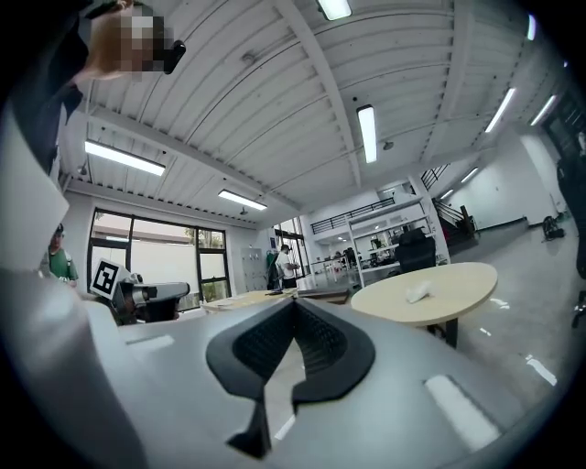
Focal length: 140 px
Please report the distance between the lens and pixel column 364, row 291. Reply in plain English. Seen from the camera, pixel column 364, row 291 lies at a depth of 1.02 m.
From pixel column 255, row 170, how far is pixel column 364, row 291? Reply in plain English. A straight line from pixel column 255, row 170 to pixel column 364, row 291 would be 2.55 m long.
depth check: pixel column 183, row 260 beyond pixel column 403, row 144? Yes.
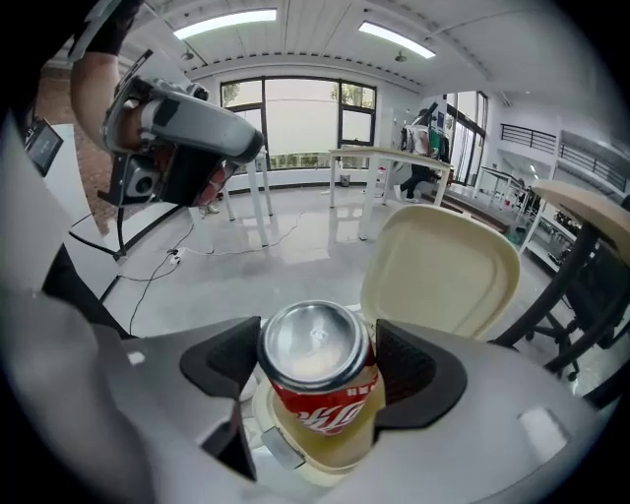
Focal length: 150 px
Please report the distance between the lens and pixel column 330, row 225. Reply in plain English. Seen from the camera, pixel column 330, row 225 lies at a depth of 1.54 m.
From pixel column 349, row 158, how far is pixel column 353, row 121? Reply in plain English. A straight line from pixel column 349, row 158 to pixel column 353, row 121 would be 0.94 m long.
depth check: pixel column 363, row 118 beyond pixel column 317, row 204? Yes.
